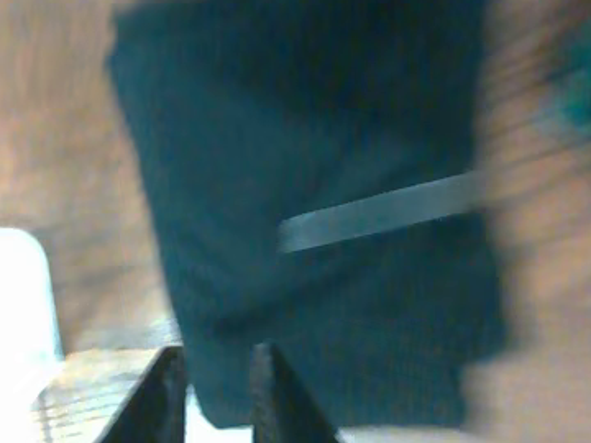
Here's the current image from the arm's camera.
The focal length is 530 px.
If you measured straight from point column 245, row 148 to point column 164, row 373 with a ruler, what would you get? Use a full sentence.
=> distance from point column 245, row 148 to point column 164, row 373 is roughly 0.166m
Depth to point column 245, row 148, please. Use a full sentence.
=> Point column 245, row 148 has a depth from the camera of 0.235m.
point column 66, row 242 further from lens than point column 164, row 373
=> yes
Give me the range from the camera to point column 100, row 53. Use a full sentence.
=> Looking through the camera, point column 100, row 53 is about 0.235m away.
